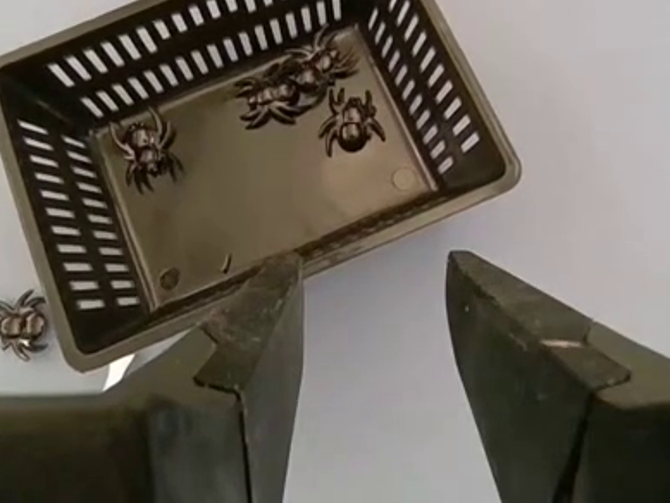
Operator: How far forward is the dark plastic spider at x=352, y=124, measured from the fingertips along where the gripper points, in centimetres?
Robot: around 13.5 cm
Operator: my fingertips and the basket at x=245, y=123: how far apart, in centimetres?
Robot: around 14.6 cm
